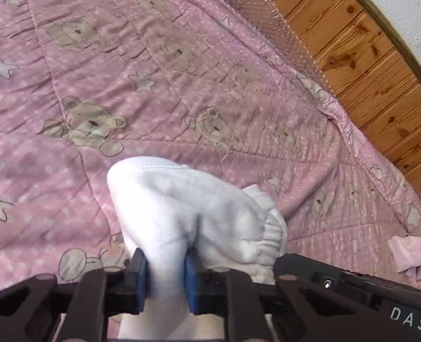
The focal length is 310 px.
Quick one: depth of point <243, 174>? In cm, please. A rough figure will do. 30
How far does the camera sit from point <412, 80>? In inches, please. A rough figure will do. 20
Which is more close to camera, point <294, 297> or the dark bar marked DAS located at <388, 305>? point <294, 297>
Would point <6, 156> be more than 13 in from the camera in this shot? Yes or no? No
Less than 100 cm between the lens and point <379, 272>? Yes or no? Yes
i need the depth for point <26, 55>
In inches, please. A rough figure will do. 8
